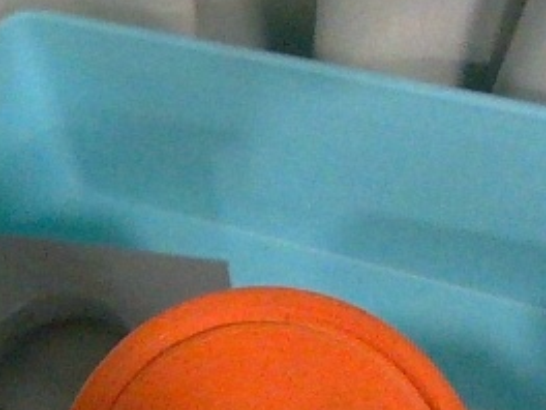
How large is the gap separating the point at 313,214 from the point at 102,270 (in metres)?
0.115

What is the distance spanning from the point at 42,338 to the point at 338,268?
0.147 meters

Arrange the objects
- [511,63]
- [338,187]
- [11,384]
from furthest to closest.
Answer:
[338,187]
[511,63]
[11,384]

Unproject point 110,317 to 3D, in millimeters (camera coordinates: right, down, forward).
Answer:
(-52, 36, 258)

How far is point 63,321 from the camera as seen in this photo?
0.859ft

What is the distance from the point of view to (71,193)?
37.9 cm

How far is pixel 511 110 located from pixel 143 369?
225mm

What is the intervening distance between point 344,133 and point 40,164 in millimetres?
134

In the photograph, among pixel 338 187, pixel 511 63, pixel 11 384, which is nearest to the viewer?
pixel 11 384

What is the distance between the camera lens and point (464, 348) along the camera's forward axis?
0.340 metres

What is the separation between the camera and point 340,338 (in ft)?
0.286

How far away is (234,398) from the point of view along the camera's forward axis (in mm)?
83

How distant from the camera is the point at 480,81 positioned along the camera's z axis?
12.29 inches

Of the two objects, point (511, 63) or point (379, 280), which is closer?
point (511, 63)

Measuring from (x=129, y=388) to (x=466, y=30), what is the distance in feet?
0.770

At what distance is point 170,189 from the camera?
0.371 m

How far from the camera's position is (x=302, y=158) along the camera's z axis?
0.332 metres

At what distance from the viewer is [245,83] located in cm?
31.2

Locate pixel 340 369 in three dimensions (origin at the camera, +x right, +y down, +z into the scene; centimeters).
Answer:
(0.7, 1.7, 8.6)

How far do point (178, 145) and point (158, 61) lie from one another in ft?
0.146

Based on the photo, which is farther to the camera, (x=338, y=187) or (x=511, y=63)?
(x=338, y=187)

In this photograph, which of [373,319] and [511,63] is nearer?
[373,319]

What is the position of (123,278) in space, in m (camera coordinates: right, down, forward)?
(-0.049, 0.024, 0.264)
